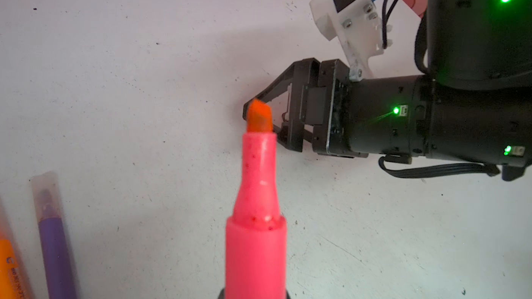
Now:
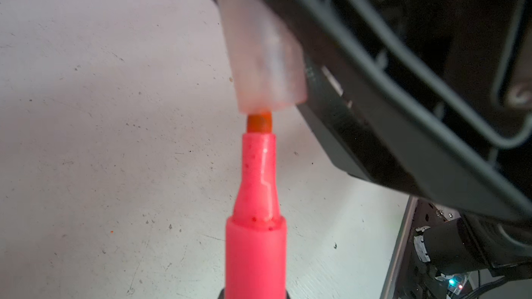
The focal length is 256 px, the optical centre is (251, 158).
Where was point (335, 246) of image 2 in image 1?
[464, 292]
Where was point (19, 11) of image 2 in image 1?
[203, 35]
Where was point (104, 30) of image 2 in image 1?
[257, 49]
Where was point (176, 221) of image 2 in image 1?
[301, 218]
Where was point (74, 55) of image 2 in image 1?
[235, 69]
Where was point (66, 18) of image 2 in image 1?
[232, 39]
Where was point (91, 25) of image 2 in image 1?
[248, 45]
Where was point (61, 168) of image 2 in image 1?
[221, 155]
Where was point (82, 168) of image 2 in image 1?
[235, 158]
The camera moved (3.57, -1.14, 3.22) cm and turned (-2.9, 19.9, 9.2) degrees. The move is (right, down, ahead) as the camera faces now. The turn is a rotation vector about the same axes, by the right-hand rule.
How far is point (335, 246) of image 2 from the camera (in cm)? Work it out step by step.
In image 1: (464, 292)
Lens distortion: small, but non-square pixels can throw off triangulation
Estimated depth ≈ 31.2 cm
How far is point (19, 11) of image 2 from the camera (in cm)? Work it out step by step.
In image 1: (203, 35)
Lens distortion: small, but non-square pixels can throw off triangulation
Estimated depth ≈ 26.5 cm
